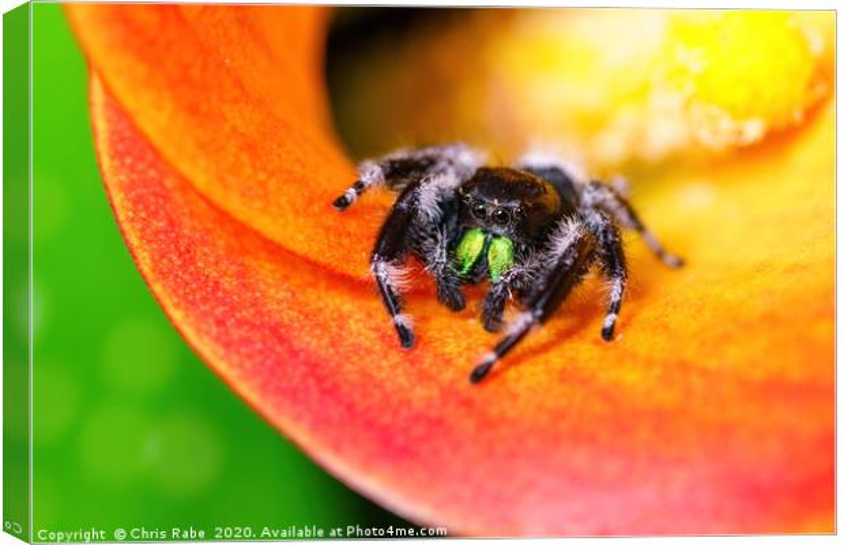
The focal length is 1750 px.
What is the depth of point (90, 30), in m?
0.067
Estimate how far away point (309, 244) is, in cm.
7.1
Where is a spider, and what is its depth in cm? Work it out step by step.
Position in the image: (496, 236)
Endpoints: (332, 203), (681, 263)
Span in the image = √((681 - 332)² + (263 - 203)²) = 354 px
Actual span ≈ 1.6 cm
Depth = focal length · actual span / span in the image = 1750 · 1.6 / 354 = 7.9 cm
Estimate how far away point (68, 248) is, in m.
0.090
